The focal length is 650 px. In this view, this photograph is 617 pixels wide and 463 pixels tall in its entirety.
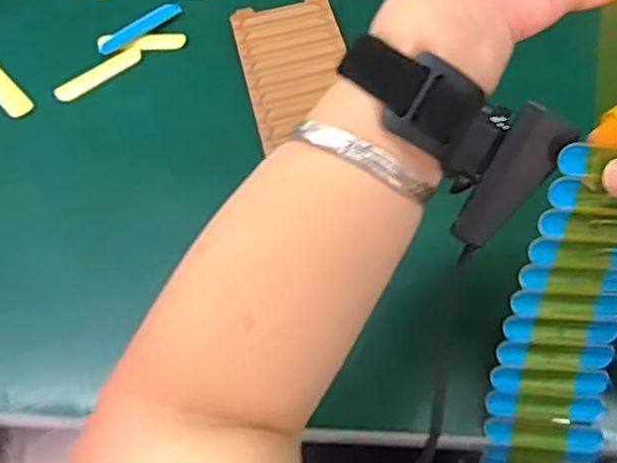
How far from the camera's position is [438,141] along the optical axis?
0.823 ft

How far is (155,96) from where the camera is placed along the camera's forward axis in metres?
0.50

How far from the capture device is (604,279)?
297 millimetres

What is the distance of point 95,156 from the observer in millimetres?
494

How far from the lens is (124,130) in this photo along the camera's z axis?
49.8 centimetres

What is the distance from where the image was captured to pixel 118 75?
51.1cm

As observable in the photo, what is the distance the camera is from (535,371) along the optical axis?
1.078ft

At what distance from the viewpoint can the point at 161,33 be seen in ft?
1.71

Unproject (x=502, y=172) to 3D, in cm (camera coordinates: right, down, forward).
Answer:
(8.4, -2.5, 27.1)

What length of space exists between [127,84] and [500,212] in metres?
0.33

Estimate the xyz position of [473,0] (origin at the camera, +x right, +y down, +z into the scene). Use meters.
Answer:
(0.065, -0.092, 0.245)

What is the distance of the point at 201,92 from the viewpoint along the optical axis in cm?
49.8

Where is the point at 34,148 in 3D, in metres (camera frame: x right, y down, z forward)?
(-0.172, -0.059, 0.495)

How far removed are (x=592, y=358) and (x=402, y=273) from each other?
111mm

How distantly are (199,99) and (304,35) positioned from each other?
87 millimetres
